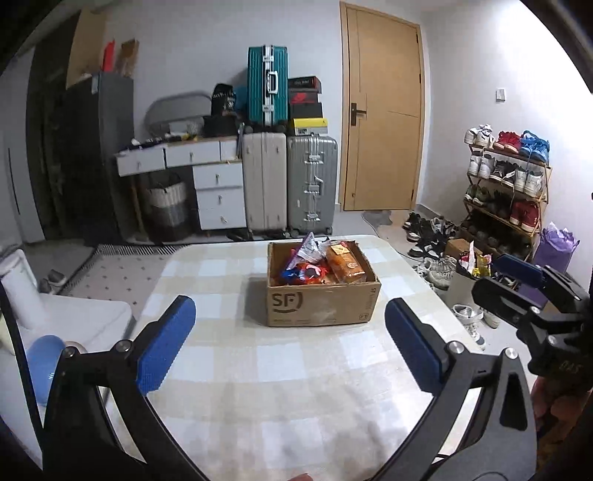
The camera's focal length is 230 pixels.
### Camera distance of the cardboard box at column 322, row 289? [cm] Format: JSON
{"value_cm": 39.0}

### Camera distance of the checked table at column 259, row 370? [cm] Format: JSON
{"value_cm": 33.2}

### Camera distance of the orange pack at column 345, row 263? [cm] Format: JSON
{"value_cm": 44.6}

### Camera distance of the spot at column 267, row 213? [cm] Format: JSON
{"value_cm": 167.2}

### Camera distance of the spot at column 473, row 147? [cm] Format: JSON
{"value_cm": 129.2}

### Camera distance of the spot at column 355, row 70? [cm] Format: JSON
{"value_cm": 170.9}

